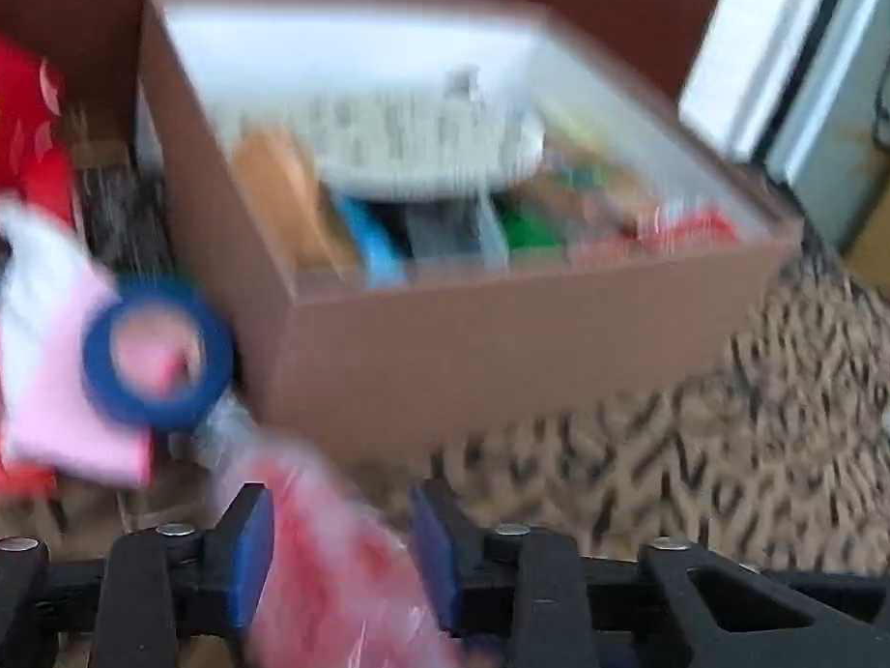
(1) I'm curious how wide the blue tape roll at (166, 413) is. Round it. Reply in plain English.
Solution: Somewhere near 2 in.
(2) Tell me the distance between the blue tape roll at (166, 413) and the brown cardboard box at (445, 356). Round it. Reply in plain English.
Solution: It's about 4 in.
